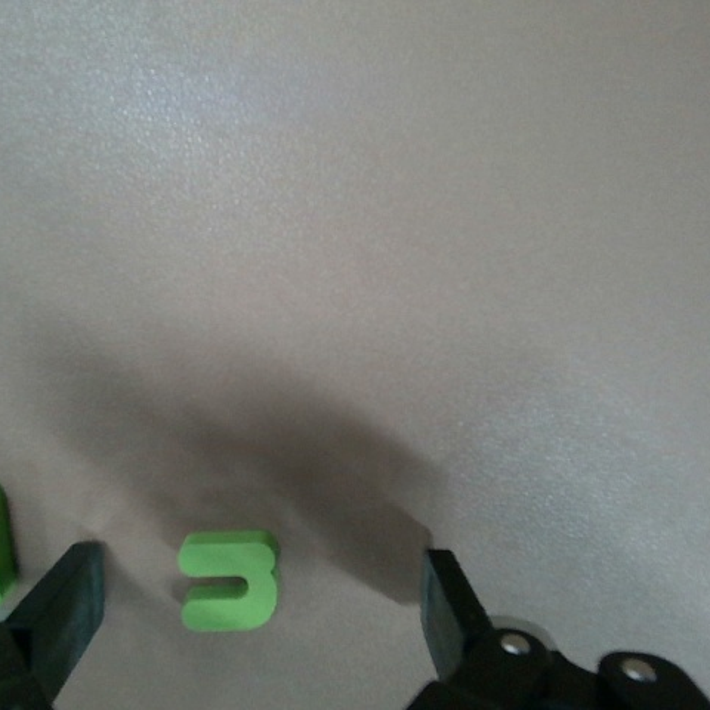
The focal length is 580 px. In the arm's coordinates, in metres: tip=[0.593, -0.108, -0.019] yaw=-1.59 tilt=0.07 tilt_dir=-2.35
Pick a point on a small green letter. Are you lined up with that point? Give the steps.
Small green letter: pixel (240, 605)
Where the gripper would land: (263, 578)
Error right in the picture ≈ -0.005 m
Error up in the picture ≈ 0.005 m (measured in the arm's xy plane; from this camera angle, the point appears below the landing spot)
Picture right, in the arm's axes = (cos(yaw), sin(yaw)) = (cos(-1.59), sin(-1.59)) = (-0.019, -1.000)
Picture up, in the arm's axes = (-sin(yaw), cos(yaw)) = (1.000, -0.019)
Move = error right × picture right + error up × picture up = -0.005 × (-0.019, -1.000) + 0.005 × (1.000, -0.019) = (0.005, 0.005) m
Goal = tip + move = (0.593, -0.108) + (0.005, 0.005) = (0.598, -0.103) m
Distance to move = √(0.005² + 0.005²) = 0.007 m
Lined up (within 0.02 m)? 0.007 < 0.02, so yes
